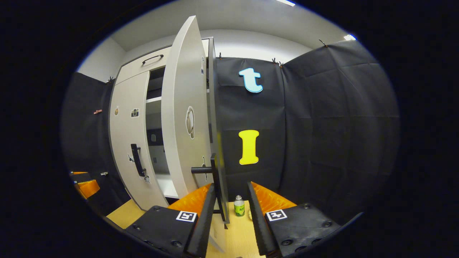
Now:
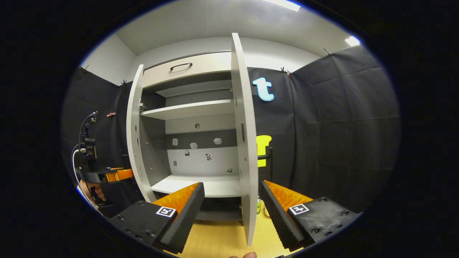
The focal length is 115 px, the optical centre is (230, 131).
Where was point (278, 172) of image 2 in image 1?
[266, 171]
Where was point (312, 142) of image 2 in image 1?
[304, 139]
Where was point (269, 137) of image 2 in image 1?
[257, 132]
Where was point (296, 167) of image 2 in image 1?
[286, 165]
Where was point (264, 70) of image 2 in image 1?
[253, 60]
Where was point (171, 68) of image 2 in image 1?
[143, 61]
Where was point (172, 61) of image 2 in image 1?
[147, 55]
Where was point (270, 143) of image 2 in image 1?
[257, 138]
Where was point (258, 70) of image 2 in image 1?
[247, 60]
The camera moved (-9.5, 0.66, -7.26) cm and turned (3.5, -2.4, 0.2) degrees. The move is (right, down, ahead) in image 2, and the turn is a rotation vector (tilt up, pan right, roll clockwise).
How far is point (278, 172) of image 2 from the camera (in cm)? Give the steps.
Same point in image 1: (266, 171)
Lens distortion: too large to triangulate
Depth by eye ~ 95.0 cm
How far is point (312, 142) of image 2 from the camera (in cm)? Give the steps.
Same point in image 1: (304, 139)
Lens distortion: too large to triangulate
Depth by eye ~ 78.7 cm
